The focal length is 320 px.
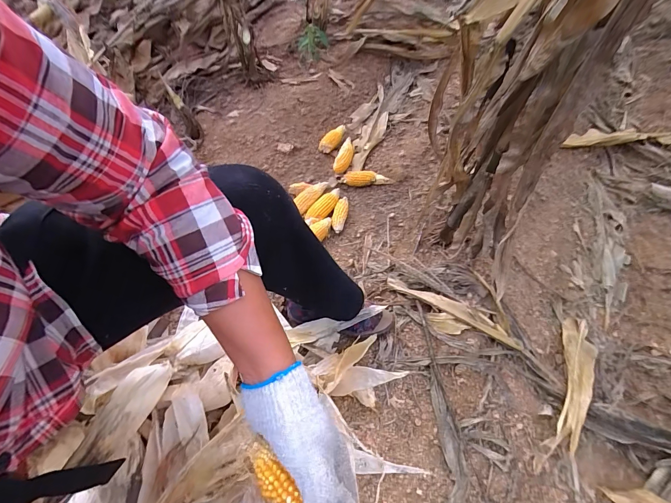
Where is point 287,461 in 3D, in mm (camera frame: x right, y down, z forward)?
(-37, 162, 246)

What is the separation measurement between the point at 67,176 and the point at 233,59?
3.470 feet

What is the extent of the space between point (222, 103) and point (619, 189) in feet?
4.331

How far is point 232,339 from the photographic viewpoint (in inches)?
10.90

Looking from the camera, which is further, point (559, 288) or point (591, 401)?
point (559, 288)

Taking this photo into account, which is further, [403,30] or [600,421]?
[403,30]

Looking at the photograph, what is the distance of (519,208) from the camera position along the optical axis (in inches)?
21.87

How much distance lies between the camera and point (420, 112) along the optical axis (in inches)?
45.08

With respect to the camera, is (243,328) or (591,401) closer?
(243,328)

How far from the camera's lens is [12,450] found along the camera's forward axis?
279mm

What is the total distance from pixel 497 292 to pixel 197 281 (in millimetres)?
566

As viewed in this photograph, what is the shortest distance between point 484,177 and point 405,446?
0.539 metres

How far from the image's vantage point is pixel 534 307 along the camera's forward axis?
0.823 metres

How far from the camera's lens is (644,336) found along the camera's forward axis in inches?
30.97

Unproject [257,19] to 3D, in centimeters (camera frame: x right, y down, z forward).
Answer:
(-33.0, -97.4, 133.9)

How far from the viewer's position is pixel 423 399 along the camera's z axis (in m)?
0.656

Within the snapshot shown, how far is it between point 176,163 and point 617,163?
1.432m

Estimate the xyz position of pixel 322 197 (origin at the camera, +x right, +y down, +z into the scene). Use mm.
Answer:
(-36, -154, 916)

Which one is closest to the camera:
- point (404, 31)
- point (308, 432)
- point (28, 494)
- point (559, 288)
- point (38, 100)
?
point (38, 100)

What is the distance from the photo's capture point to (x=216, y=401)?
59.5 centimetres

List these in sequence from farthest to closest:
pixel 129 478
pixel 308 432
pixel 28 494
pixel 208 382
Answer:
pixel 208 382, pixel 129 478, pixel 28 494, pixel 308 432

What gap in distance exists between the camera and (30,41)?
0.172 meters

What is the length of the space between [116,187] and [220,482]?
1.624 ft
